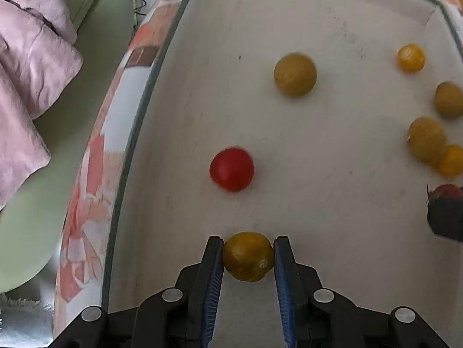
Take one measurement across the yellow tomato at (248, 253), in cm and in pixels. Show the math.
True span ≈ 2.3 cm
Opposite edges: (248, 231), (248, 282)
Span in pixels = 282 − 231 = 51 px
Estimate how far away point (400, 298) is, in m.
0.127
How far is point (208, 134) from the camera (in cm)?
14.6
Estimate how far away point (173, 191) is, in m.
0.138
